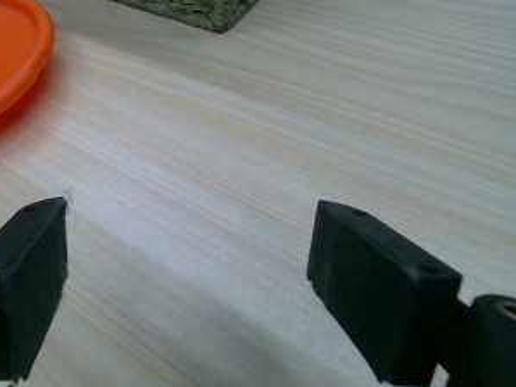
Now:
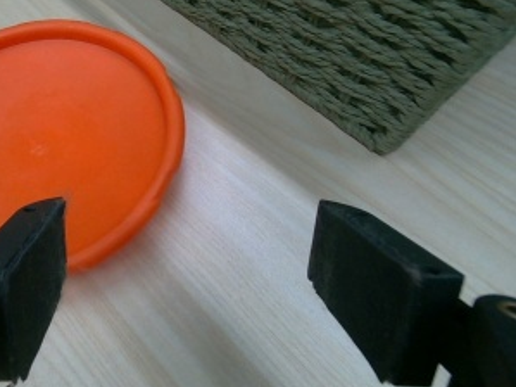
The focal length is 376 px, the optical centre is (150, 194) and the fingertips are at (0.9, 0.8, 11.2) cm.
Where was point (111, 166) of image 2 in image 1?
out of view
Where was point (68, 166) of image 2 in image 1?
out of view
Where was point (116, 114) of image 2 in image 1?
[1, 43]
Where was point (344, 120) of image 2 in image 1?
[186, 14]
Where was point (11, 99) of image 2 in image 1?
out of view
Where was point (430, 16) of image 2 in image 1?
out of view
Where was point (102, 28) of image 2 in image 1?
out of view
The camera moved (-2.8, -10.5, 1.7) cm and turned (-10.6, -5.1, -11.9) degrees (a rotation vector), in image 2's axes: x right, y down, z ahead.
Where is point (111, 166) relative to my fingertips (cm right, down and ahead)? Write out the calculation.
Same point in image 1: out of view, so can't triangulate
Depth ≈ 18.3 cm
Right of the camera = (x - centre x) · depth / focal length = (111 - 150) · 18.3 / 376 = -1.9 cm
Down from the camera = (y - centre y) · depth / focal length = (166 - 194) · 18.3 / 376 = -1.4 cm
Offset = (right, down, depth) - fingertips = (-1.9, -1.4, 18.3) - (0.9, 0.8, 11.2) = (-2.8, -2.2, 7.1) cm
Between the fingers? no
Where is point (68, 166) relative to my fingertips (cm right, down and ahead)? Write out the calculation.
Same point in image 1: out of view, so can't triangulate
Depth ≈ 18.8 cm
Right of the camera = (x - centre x) · depth / focal length = (68 - 150) · 18.8 / 376 = -4.1 cm
Down from the camera = (y - centre y) · depth / focal length = (166 - 194) · 18.8 / 376 = -1.4 cm
Offset = (right, down, depth) - fingertips = (-4.1, -1.4, 18.8) - (0.9, 0.8, 11.2) = (-5.0, -2.2, 7.6) cm
Between the fingers? no
